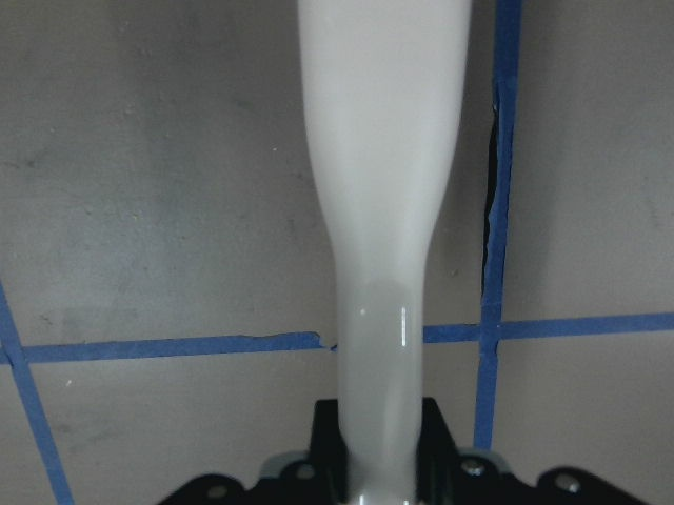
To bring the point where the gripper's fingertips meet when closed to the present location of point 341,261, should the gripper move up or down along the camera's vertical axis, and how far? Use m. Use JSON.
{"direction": "up", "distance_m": 0.057}

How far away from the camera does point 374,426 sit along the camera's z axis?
0.130m

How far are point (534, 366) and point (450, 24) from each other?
7.45 inches

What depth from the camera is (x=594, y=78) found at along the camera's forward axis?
0.647ft

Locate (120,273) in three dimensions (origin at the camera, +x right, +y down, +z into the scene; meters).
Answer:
(-0.104, 0.011, 0.228)

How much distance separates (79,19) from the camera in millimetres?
189

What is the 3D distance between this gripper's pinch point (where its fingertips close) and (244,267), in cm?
10.2

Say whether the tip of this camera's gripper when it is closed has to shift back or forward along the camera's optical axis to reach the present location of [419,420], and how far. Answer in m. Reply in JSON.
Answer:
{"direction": "back", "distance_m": 0.025}

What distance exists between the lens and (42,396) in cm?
25.2

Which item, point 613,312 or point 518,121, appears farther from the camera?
point 613,312

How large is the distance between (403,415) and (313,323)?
112 millimetres

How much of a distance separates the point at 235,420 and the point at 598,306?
19.3 centimetres

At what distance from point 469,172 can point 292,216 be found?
8.0 centimetres

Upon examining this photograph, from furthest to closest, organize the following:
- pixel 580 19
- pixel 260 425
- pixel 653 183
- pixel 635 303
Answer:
pixel 260 425 > pixel 635 303 > pixel 653 183 > pixel 580 19

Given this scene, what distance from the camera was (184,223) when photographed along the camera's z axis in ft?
0.719

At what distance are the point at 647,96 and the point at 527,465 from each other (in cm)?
19.9

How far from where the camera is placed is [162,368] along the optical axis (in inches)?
9.71

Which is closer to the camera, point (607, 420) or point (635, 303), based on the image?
point (635, 303)

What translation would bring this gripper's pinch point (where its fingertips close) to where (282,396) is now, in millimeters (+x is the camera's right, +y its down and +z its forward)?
(-42, 16, 93)

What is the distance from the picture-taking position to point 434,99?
4.61 inches

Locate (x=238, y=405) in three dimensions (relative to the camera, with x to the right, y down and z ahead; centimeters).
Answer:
(-5.5, 8.2, 25.5)

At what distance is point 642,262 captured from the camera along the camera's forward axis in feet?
0.744

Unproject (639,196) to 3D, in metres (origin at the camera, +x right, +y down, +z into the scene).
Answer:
(0.131, -0.024, 0.215)

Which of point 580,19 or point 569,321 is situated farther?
point 569,321

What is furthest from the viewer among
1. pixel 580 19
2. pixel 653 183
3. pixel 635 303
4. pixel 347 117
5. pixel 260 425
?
pixel 260 425

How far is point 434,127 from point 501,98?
0.096 m

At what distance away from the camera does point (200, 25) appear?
0.623 feet
